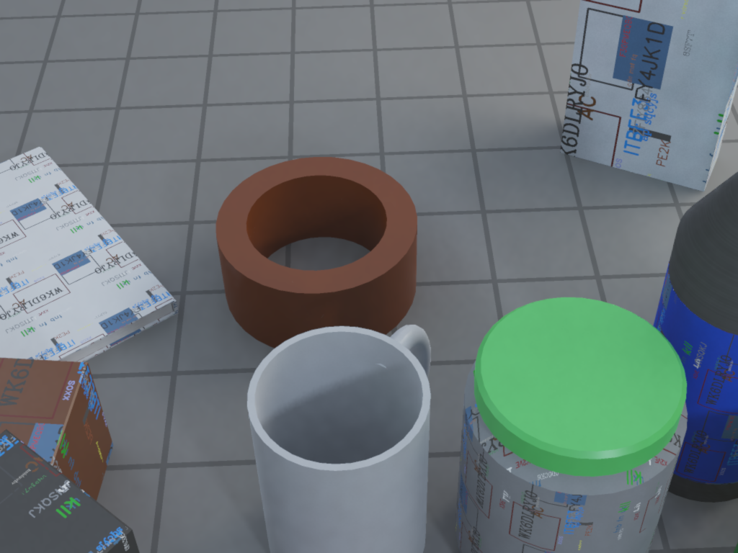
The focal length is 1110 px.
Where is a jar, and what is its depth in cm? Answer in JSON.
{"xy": [568, 431], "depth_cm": 40.7}
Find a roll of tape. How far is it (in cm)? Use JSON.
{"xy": [311, 212], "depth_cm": 64.4}
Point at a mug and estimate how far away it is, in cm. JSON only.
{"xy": [344, 421], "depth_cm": 51.1}
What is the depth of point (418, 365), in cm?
45.3
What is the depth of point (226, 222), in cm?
59.8
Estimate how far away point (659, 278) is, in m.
0.630
